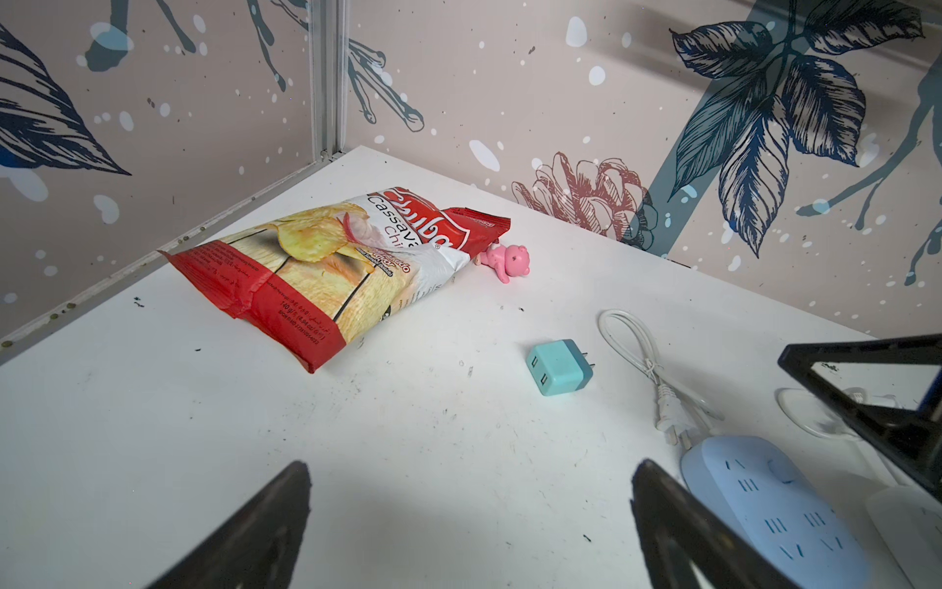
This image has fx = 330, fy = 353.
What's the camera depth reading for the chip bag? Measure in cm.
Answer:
25.6 cm.
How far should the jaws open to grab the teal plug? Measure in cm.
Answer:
5.1 cm.
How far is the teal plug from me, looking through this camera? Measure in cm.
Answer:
29.2 cm.
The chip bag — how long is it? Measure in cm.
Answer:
26.1 cm.
